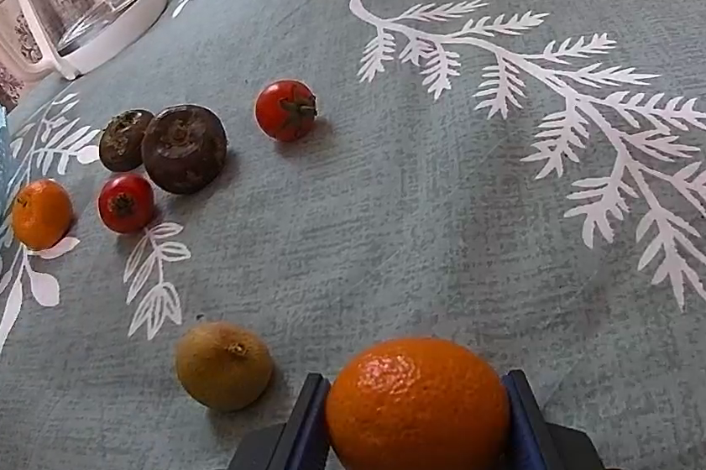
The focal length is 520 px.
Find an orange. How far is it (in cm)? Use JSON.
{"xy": [415, 411], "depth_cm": 9.7}
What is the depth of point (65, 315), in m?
0.202
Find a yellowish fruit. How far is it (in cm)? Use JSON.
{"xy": [224, 366], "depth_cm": 13.6}
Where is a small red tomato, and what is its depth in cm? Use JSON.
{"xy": [285, 108], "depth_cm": 21.1}
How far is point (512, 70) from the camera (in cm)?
21.0
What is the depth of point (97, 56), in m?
0.443
